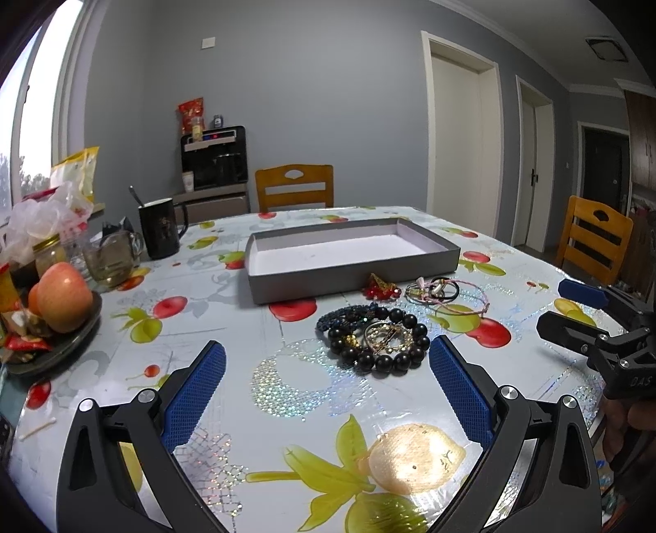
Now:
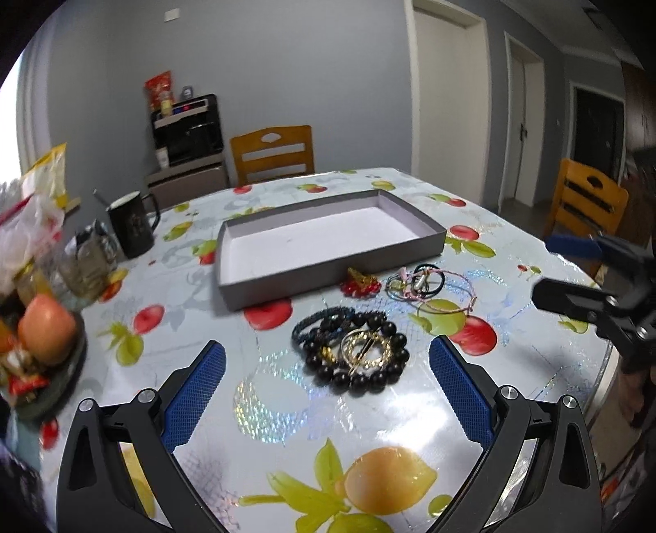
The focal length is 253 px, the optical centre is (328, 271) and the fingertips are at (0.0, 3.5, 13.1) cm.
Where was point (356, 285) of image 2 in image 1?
[378, 290]
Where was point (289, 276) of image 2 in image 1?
[314, 276]
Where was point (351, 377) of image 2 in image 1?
[375, 358]
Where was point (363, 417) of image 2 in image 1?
[386, 396]
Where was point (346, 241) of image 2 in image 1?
[367, 258]
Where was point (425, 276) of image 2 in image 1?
[441, 286]
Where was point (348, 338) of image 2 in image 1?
[371, 328]
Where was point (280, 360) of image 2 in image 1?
[304, 346]
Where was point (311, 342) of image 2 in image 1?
[336, 329]
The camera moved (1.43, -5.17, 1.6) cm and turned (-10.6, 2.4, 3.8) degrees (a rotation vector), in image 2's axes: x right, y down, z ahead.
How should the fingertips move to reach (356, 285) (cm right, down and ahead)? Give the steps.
Same point in image 1: (378, 290)
Lens distortion: small
Without the rotation = (378, 290) rotated by (10.6, -2.4, -3.8) degrees = (367, 240)
Shift in y = 240 − 285 = -45 px
Pixels from centre = 240 − 271 = -31 px
Depth = (focal length × move down − pixels from centre × move ahead) ÷ shift = (253 × (-5.17) − (-31) × 1.6) ÷ (-45) = (-1308.01 − (-49.6)) ÷ (-45) = -1258.41 ÷ (-45) = 28.0 cm
Right of the camera = (x − centre x) × depth ÷ focal length = (356 − 328) × 28.0 ÷ 253 = 3.1 cm
Down from the camera = (y − centre y) × depth ÷ focal length = (285 − 271) × 28.0 ÷ 253 = 1.5 cm
Offset = (right, down, depth) − fingertips = (3.1, 1.5, 28.0) − (0.0, 3.5, 13.1) = (3.1, -2.0, 14.9) cm
Between the fingers? no
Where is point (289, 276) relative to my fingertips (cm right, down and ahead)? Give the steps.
Same point in image 1: (314, 276)
Lens distortion: small
Without the rotation = (314, 276) rotated by (10.6, -2.4, -3.8) degrees = (302, 230)
Shift in y = 230 − 276 = -46 px
Pixels from centre = 230 − 271 = -41 px
Depth = (focal length × move down − pixels from centre × move ahead) ÷ shift = (253 × (-5.17) − (-41) × 1.6) ÷ (-46) = (-1308.01 − (-65.6)) ÷ (-46) = -1242.41 ÷ (-46) = 27.0 cm
Right of the camera = (x − centre x) × depth ÷ focal length = (289 − 328) × 27.0 ÷ 253 = -4.2 cm
Down from the camera = (y − centre y) × depth ÷ focal length = (276 − 271) × 27.0 ÷ 253 = 0.5 cm
Offset = (right, down, depth) − fingertips = (-4.2, 0.5, 27.0) − (0.0, 3.5, 13.1) = (-4.2, -3.0, 13.9) cm
Between the fingers? no
